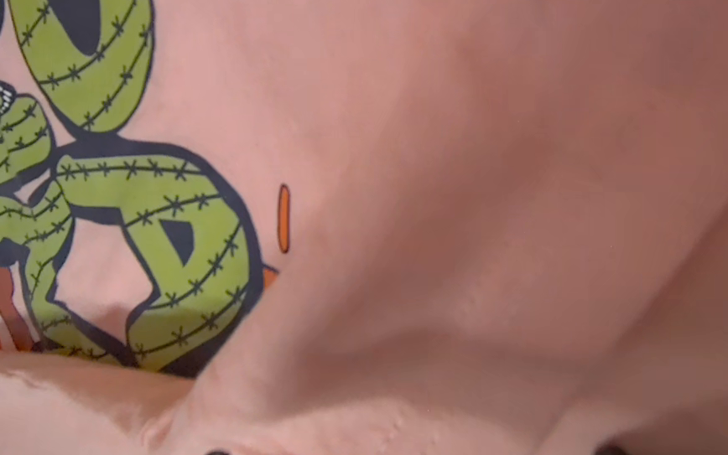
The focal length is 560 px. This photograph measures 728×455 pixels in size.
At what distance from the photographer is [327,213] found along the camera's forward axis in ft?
0.37

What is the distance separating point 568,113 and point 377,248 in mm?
42

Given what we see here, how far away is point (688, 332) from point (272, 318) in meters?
0.08

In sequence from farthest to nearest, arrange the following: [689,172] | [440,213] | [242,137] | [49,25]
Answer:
[49,25], [242,137], [440,213], [689,172]

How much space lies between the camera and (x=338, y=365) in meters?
0.12

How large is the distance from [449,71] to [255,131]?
5.2 cm

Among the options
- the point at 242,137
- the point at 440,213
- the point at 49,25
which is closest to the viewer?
the point at 440,213

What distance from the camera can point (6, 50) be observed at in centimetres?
18.3

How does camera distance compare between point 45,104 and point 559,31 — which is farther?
point 45,104

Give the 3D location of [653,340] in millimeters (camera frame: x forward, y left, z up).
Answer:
(87, -46, -16)

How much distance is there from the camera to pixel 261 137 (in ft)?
0.41

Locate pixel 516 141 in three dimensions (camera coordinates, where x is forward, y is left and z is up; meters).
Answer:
(0.086, -0.024, 0.013)

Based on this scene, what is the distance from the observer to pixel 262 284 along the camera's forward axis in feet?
0.46

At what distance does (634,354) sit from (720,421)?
0.048 feet

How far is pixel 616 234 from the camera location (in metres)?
0.08

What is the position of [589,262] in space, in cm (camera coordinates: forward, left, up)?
(8.7, -3.6, -0.5)

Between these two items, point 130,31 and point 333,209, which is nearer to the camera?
point 333,209

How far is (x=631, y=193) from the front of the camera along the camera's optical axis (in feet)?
0.26

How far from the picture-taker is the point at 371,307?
0.11 metres

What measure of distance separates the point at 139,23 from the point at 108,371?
0.11 metres

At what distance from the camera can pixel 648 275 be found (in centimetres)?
8.2

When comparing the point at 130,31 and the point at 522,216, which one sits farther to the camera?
the point at 130,31

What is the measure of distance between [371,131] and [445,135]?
0.02 metres
